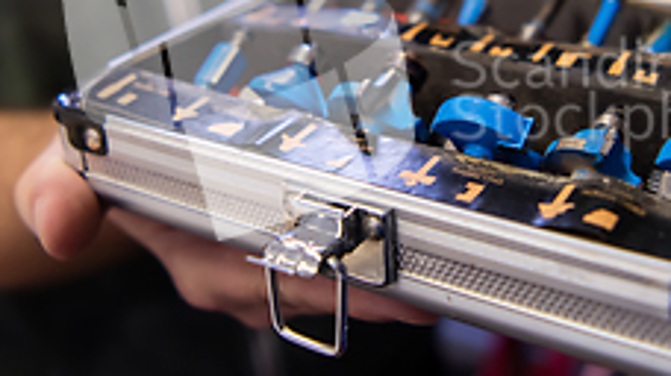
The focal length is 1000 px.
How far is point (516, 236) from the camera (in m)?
0.27
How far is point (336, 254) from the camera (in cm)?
27.8
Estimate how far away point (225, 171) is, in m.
0.30
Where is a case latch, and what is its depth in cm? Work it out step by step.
Pixel: (328, 254)
Edge pixels: (286, 339), (357, 207)
Span in pixels = √((357 - 286)² + (339 - 207)²) = 150 px
Actual span ≈ 4.3 cm
Distance from the camera = focal length × actual span / span in pixels = 1000 × 4.3 / 150 = 28.7 cm
